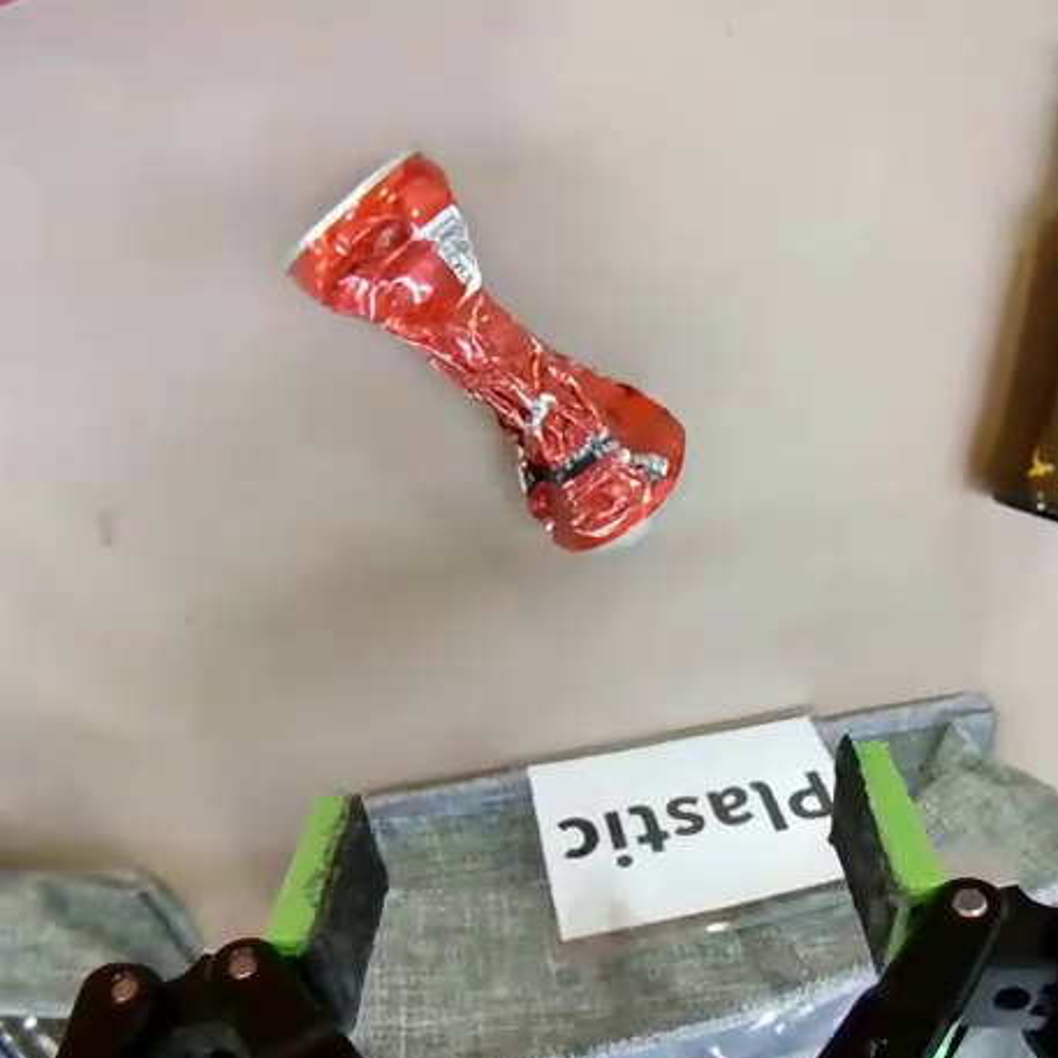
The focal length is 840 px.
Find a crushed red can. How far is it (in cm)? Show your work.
Pixel: (387, 260)
Edges: (345, 202), (654, 512)
Size in pixels = √((654 − 345)² + (512 − 202)²) = 438 px
Actual size ≈ 11.5 cm
Distance = focal length × actual size ÷ size in pixels = 840 × 11.5 ÷ 438 = 22.1 cm
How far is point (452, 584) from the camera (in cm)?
27.5
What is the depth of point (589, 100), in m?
0.238
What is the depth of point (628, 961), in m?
0.223
